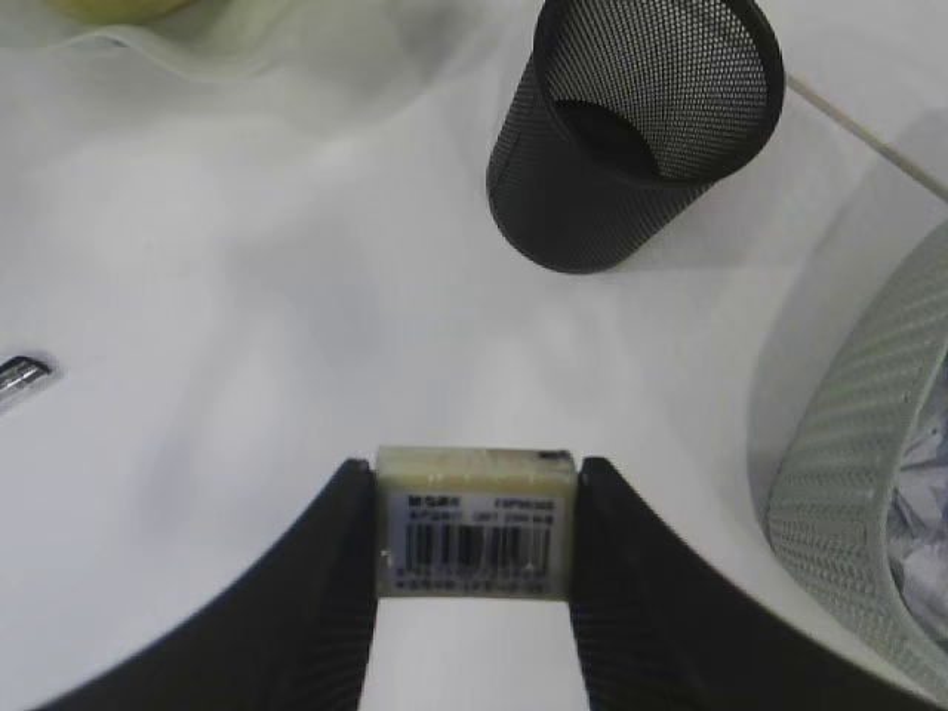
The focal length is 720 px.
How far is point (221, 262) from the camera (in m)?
0.30
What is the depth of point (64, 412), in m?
0.28
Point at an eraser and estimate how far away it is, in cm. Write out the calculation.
Position in the image: (474, 525)
Opposite edges: (473, 597), (476, 449)
Span in pixels = sqrt((476 - 473)**2 + (597 - 449)**2) = 148 px
Real span ~ 2.3 cm
Depth = focal length * real span / span in pixels = 720 * 2.3 / 148 = 11.2 cm
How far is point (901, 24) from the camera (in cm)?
37.7
